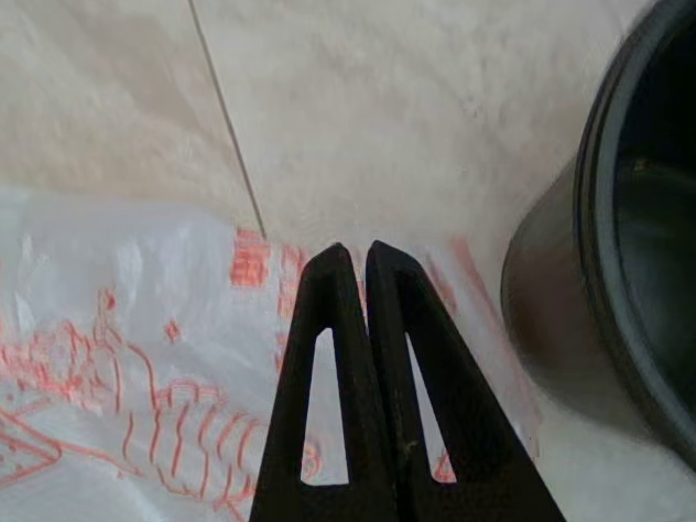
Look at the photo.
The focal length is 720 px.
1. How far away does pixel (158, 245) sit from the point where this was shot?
0.406 meters
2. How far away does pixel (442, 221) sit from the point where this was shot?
0.542 meters
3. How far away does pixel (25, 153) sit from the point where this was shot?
0.552 meters
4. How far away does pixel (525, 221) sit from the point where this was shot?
0.492 meters
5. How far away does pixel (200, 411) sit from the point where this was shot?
0.423 meters
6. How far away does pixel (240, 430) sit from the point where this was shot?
0.433 meters
